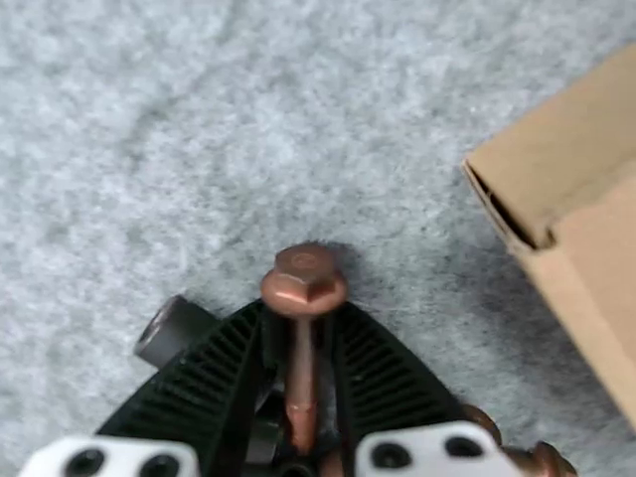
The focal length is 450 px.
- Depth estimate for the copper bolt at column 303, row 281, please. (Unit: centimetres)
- 10.5 centimetres.
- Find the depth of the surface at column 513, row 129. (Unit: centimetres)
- 10.6 centimetres.
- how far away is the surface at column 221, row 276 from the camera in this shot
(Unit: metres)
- 0.132 metres.
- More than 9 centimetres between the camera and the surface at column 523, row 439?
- Yes.
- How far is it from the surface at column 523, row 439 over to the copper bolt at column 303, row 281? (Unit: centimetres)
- 9.7 centimetres.
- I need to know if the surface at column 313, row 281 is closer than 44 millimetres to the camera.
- No.
